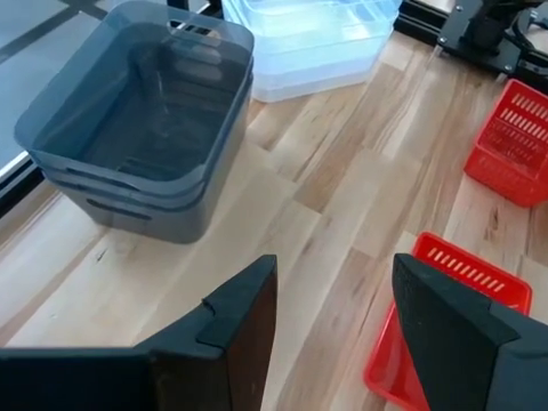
Q: Is the spot at pixel 498,24 in front of the spot at pixel 138,82, as seen from the camera?
A: no
Q: Which of the spot at pixel 379,27 and the spot at pixel 537,39 is at the greater distance from the camera?
A: spot at pixel 537,39
Q: How far into the scene is the spot at pixel 31,276, counting from the camera? (in cm)
A: 36.1
Q: how far is it the spot at pixel 537,39 to the spot at pixel 379,27
(in cm)
A: 33.1
Q: Determine the distance from the spot at pixel 528,117 to the spot at pixel 138,82. (in cm)
A: 49.6
Q: Where along the depth axis is the spot at pixel 250,192, counting from the camera? (in cm)
A: 42.2
